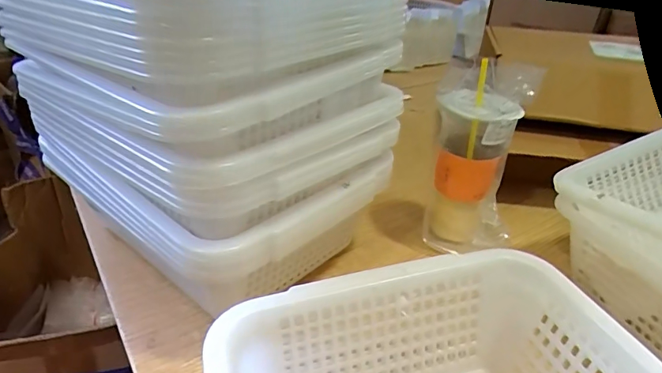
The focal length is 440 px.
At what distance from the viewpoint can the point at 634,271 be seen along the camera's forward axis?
40.8cm

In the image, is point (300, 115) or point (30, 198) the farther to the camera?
point (30, 198)

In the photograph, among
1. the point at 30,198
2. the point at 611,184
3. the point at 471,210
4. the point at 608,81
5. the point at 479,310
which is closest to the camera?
the point at 479,310

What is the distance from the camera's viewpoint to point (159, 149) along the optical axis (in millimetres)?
306

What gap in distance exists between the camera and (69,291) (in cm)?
102.3

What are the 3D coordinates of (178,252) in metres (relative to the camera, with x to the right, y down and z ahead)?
(-0.118, 0.051, 0.345)

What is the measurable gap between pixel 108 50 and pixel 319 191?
20.1 centimetres

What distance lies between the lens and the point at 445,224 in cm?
55.0

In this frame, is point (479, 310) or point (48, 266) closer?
point (479, 310)

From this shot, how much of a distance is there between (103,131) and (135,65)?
0.110 metres

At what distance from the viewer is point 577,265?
0.479 meters

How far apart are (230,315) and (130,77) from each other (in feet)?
0.558

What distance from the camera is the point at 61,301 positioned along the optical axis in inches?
40.20

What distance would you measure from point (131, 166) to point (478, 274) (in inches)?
11.34

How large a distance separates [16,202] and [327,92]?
2.944ft

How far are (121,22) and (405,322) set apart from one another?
0.287 metres

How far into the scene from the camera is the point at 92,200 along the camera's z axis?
453 mm

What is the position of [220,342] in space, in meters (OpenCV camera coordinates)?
(-0.071, 0.100, 0.284)

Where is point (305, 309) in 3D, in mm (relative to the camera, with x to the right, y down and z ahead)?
(-18, 87, 315)

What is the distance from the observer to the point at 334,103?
1.211ft

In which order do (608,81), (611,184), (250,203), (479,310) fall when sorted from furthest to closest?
(608,81)
(611,184)
(479,310)
(250,203)

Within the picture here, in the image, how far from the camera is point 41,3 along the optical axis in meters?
0.356

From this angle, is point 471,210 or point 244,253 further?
point 471,210
